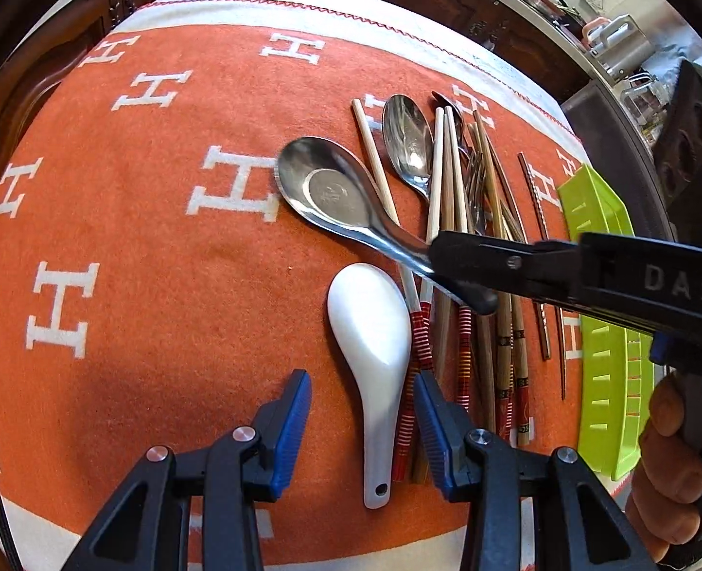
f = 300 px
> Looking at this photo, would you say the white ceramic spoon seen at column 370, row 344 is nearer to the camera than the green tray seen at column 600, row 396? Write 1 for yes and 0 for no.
1
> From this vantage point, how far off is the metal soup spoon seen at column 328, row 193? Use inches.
5.7 in.
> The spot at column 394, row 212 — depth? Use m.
0.155 m.
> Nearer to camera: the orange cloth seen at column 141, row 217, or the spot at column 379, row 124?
The orange cloth seen at column 141, row 217.
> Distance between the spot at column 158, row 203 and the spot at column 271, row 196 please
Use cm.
5.9 cm.
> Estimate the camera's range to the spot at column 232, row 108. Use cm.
15.0 cm.
